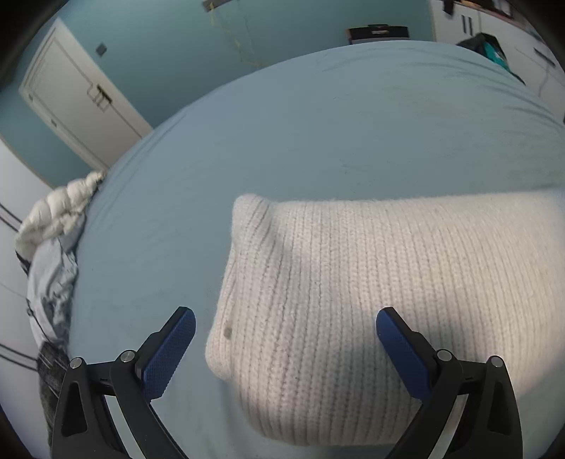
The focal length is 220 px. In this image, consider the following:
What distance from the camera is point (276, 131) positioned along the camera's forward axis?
14.15 inches

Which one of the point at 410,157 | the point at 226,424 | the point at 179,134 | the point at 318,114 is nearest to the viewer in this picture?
the point at 226,424

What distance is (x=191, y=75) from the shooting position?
1.030 meters

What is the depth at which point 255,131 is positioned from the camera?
38.0cm

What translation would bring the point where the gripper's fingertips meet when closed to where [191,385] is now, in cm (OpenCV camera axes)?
(-11.5, 14.3, 7.8)

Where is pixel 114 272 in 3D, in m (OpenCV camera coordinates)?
(-0.367, 0.066, 0.361)

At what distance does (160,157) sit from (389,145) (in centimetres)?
55.2

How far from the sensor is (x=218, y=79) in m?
1.120

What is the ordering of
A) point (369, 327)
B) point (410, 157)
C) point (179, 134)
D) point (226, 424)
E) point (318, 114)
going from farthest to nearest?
point (179, 134), point (318, 114), point (410, 157), point (226, 424), point (369, 327)

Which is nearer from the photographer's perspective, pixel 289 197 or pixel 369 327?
pixel 369 327

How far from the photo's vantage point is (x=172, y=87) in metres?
1.056

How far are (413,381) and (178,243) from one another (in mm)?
341

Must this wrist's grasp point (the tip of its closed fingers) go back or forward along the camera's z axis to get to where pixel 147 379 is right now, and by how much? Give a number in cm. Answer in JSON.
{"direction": "back", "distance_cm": 7.2}

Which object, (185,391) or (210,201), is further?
(210,201)

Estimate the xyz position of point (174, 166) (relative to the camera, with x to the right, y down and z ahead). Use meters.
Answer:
(-0.253, -0.173, 0.435)

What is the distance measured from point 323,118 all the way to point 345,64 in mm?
296

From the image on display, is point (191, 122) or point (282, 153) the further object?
point (191, 122)

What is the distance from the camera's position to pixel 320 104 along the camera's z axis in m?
0.359

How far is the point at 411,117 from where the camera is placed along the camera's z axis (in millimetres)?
277

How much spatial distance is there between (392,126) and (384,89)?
140 millimetres

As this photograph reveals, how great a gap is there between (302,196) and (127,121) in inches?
71.23

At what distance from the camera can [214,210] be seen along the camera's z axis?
320mm

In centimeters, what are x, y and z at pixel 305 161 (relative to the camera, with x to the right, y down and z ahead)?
(3.0, -11.7, 30.2)

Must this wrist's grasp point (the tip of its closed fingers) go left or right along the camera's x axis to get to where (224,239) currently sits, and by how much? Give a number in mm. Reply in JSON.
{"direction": "left", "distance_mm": 82}

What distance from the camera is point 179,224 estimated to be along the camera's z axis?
33.6cm

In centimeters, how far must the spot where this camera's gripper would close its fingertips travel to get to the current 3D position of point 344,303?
4.2

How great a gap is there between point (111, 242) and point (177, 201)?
0.253 m
